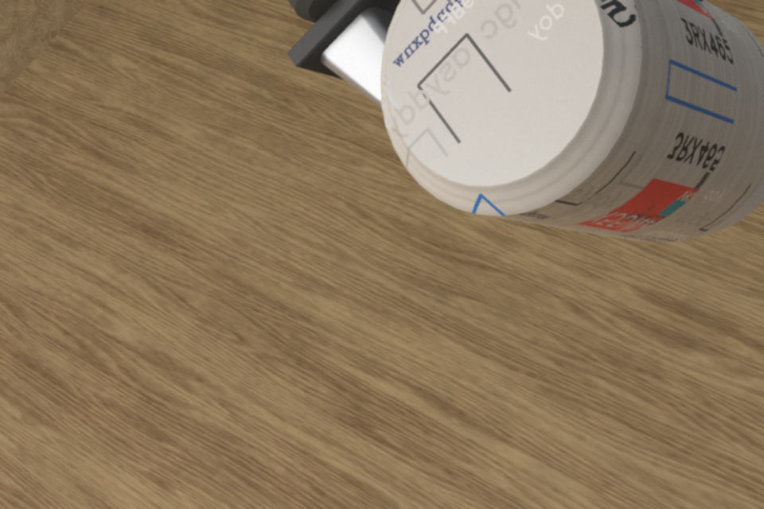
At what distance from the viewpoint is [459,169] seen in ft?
1.057

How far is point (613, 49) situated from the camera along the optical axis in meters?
0.305

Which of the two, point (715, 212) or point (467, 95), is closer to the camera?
point (467, 95)

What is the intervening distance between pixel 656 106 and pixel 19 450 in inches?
53.92

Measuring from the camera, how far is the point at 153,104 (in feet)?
6.050

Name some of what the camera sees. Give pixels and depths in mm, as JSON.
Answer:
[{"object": "jar", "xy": [580, 112], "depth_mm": 306}]

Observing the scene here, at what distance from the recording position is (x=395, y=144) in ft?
1.107

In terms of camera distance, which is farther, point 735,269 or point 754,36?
point 735,269

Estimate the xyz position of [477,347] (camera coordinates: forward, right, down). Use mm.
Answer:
(1439, 94, 93)

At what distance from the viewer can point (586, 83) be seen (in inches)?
12.04

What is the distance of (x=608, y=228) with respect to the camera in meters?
0.356

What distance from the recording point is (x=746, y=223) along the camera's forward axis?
1408 millimetres

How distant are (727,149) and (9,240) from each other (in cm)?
153.9

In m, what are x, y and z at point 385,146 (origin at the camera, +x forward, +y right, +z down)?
(1.649, 0.004, -0.122)

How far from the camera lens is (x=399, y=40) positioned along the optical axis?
333 mm

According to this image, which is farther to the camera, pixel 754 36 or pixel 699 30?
pixel 754 36

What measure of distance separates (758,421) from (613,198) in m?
1.005

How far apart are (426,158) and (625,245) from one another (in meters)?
1.142
